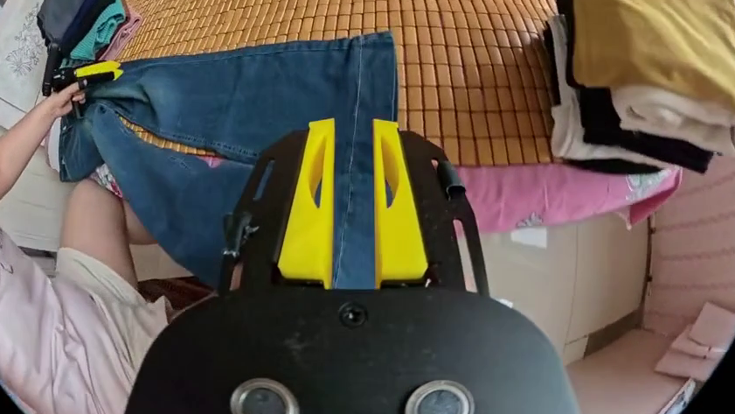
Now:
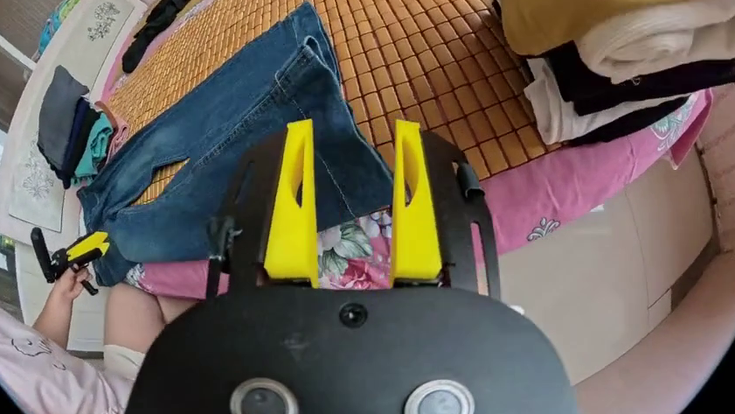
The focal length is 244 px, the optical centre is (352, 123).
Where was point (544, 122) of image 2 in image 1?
[558, 138]
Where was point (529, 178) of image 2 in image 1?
[534, 176]
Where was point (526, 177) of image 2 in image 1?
[532, 175]
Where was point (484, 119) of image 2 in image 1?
[514, 119]
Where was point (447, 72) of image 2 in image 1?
[495, 70]
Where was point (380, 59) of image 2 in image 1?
[441, 38]
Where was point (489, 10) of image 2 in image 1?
[538, 36]
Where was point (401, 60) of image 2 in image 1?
[459, 46]
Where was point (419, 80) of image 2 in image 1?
[471, 69]
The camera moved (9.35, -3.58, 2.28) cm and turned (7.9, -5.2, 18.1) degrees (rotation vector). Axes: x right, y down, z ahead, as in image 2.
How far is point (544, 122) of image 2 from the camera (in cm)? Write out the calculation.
Match in image 1: (558, 138)
Lens distortion: too large to triangulate
Estimated depth ~ 20.6 cm
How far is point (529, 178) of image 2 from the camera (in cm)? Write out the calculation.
Match in image 1: (534, 176)
Lens distortion: too large to triangulate
Estimated depth ~ 21.6 cm
